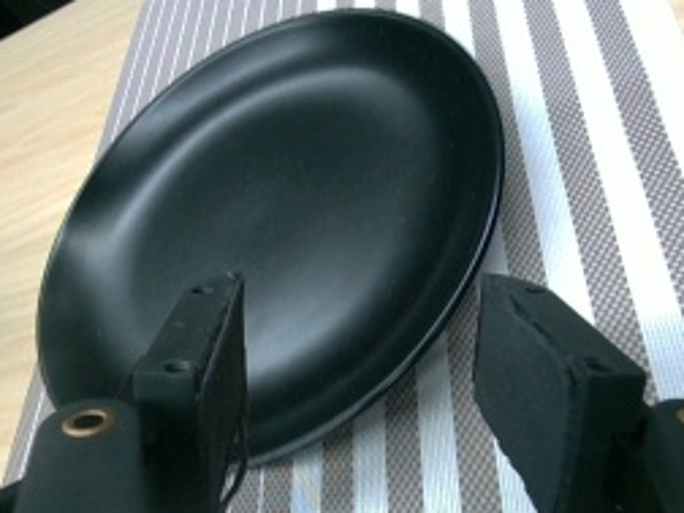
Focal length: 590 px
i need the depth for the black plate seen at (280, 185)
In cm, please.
around 26.1 cm
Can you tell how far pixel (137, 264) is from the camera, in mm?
around 274 mm
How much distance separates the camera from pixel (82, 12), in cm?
around 48.4 cm
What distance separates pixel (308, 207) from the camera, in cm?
around 24.8 cm
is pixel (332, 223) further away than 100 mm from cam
yep
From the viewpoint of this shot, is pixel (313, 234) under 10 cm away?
nope
